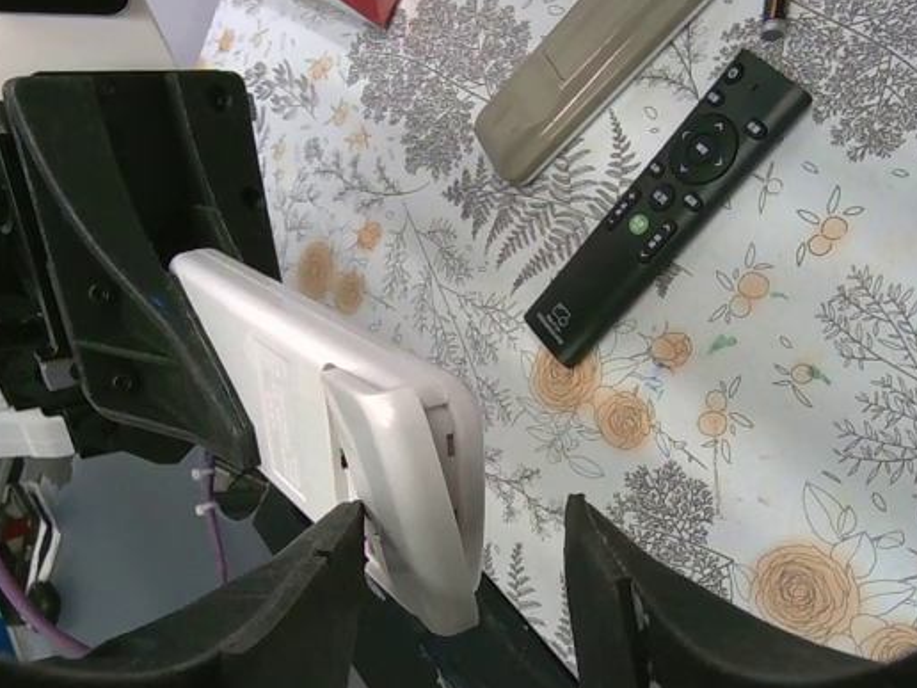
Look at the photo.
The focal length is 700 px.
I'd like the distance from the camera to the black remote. About 28 cm
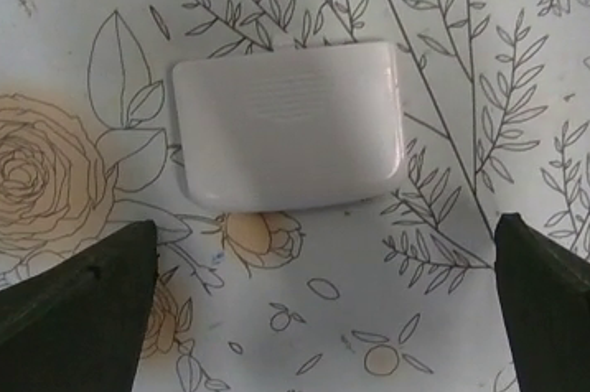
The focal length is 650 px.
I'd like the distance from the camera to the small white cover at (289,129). About 15 cm
